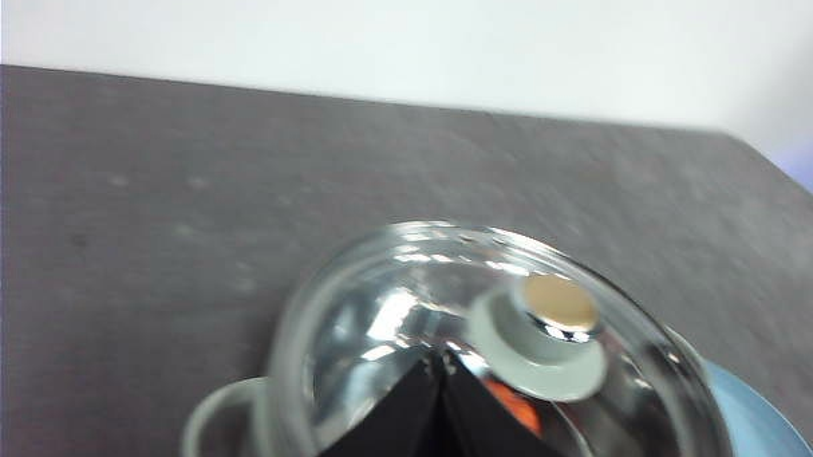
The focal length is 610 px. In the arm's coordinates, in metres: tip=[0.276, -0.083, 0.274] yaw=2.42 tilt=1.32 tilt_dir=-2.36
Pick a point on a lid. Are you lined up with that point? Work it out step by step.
Lid: at (482, 354)
Where the gripper would land if lowered vertically: below the image
Gap right in the image ~ 0.048 m
Gap up in the image ~ 0.106 m
Image right, in the arm's axes = (cos(yaw), sin(yaw)) = (cos(2.42), sin(2.42)) = (-0.751, 0.661)
Image up, in the arm's axes = (-sin(yaw), cos(yaw)) = (-0.661, -0.751)
Move = gap right * image right + gap up * image up = 0.048 * (-0.751, 0.661) + 0.106 * (-0.661, -0.751) = (-0.106, -0.048) m
Goal = tip + move = (0.276, -0.083) + (-0.106, -0.048) = (0.170, -0.131) m
Length of the move = sqrt((-0.106)**2 + (-0.048)**2) = 0.116 m
Lined up (within 0.02 m)? 0.116 >= 0.02, so no
